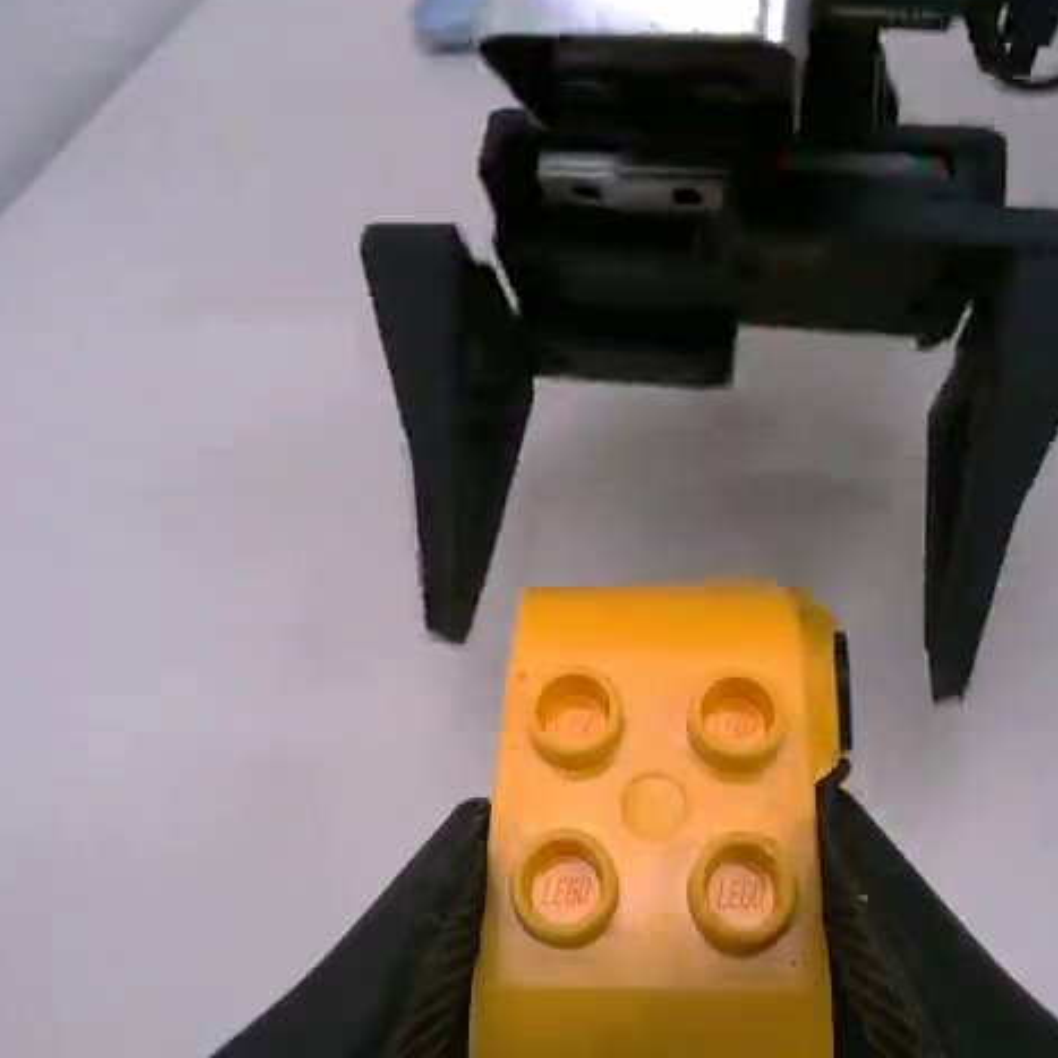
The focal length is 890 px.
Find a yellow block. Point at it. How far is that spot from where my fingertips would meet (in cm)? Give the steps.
Where the fingertips would meet: pixel (655, 844), depth ≈ 9.5 cm
Yellow block: pixel (669, 728), depth ≈ 9.0 cm
Ahead = object depth − fingertip depth = 9.0 − 9.5 = -0.5 cm
Right of the fingertips ≈ 0.1 cm
Down from the fingertips ≈ -1.4 cm
Straight-line distance = √(ahead² + right² + down²) = √((-0.5)² + 0.1² + (-1.4)²) = 1.5 cm
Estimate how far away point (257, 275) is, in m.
0.37
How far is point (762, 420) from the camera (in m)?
0.27
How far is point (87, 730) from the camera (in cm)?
24.3
